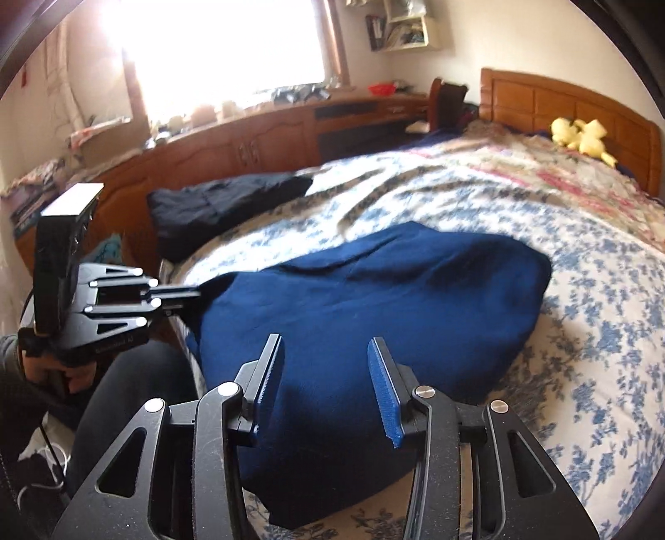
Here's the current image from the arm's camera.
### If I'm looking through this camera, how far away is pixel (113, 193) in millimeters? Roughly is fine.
714 mm

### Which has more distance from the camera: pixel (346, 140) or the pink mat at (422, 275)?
no pink mat in view

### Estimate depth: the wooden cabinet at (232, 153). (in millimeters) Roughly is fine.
977 mm

